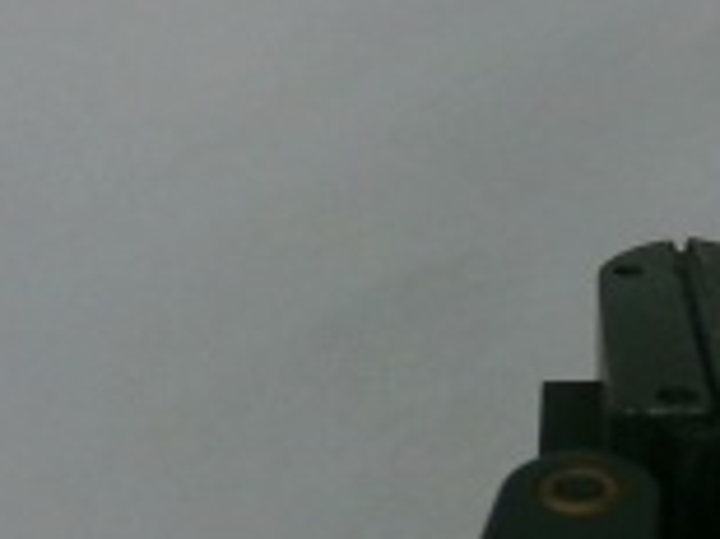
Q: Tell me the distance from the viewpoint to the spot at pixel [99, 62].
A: The spot at pixel [99, 62] lies at roughly 21.5 cm from the camera.
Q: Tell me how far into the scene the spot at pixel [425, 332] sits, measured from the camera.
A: The distance from the camera to the spot at pixel [425, 332] comes out to 17.4 cm.
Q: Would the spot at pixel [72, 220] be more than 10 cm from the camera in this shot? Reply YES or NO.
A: YES
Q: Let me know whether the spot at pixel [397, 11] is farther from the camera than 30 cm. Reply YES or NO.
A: NO
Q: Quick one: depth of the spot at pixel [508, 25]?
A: In camera coordinates, the spot at pixel [508, 25] has a depth of 18.2 cm.
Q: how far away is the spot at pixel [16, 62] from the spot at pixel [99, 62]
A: The real-world distance between the spot at pixel [99, 62] and the spot at pixel [16, 62] is approximately 1.9 cm.
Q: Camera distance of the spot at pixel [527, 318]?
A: The range from the camera to the spot at pixel [527, 318] is 16.7 cm.
